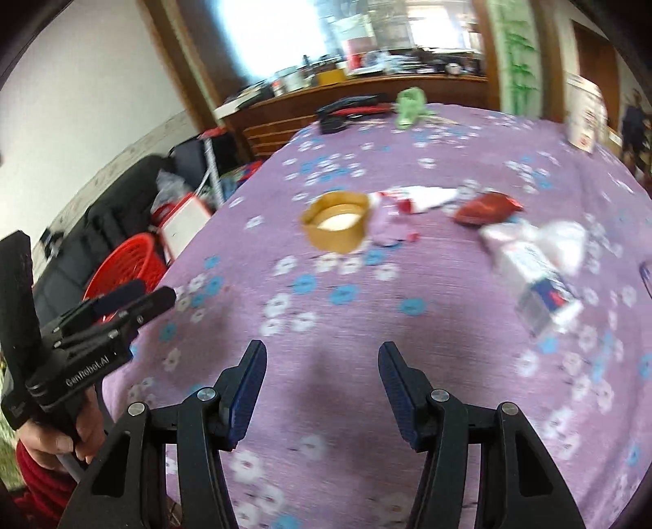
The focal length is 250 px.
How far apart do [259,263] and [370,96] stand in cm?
51.0

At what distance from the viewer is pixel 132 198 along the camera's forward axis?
93.6cm

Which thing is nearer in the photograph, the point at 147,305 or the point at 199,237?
the point at 147,305

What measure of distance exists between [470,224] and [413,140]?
0.251 m

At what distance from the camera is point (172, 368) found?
0.212 metres

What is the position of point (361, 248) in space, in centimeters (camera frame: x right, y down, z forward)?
(4.0, -3.1, 24.3)

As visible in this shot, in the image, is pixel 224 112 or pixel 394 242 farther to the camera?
pixel 224 112

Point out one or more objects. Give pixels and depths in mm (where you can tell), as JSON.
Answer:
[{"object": "white carton", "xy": [542, 293]}, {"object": "red mesh basket", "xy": [122, 267]}, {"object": "red wrapper", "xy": [487, 208], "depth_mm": 194}, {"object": "tan round paper cup", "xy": [337, 226]}]

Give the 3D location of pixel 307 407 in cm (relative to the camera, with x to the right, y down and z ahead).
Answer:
(-1.0, 8.9, 16.0)

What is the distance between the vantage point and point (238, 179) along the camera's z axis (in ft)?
3.361

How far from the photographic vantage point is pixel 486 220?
7.72 inches

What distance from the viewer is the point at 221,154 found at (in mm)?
1072

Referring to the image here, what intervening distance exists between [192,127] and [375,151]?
61.86 inches

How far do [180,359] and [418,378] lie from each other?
0.229 meters

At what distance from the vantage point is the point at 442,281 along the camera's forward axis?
0.193 metres

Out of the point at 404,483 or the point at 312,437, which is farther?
the point at 312,437

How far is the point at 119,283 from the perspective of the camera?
390 mm

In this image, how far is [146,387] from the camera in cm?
20.0
